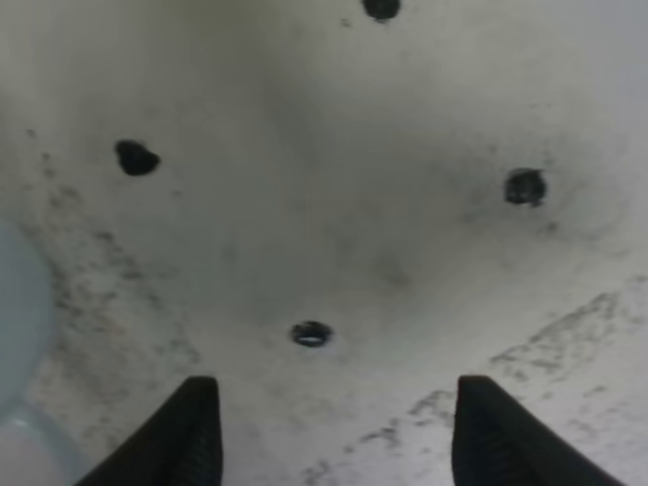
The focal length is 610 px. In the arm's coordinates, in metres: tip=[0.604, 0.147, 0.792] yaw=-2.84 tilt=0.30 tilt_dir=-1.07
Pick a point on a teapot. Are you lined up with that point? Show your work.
Teapot: at (18, 324)
Spot straight below the gripper: (351, 338)
Error right in the picture ≈ -0.093 m
Error up in the picture ≈ 0.004 m
Picture right, in the arm's axes = (cos(yaw), sin(yaw)) = (cos(-2.84), sin(-2.84)) = (-0.955, -0.297)
Picture up, in the arm's axes = (-sin(yaw), cos(yaw)) = (0.297, -0.955)
Move = error right × picture right + error up × picture up = -0.093 × (-0.955, -0.297) + 0.004 × (0.297, -0.955) = (0.090, 0.024) m
New position = tip + move = (0.604, 0.147) + (0.090, 0.024) = (0.694, 0.171) m
Length of the move = √(0.090² + 0.024²) = 0.093 m
Lined up (within 0.02 m)? 0.093 ≥ 0.02, so no
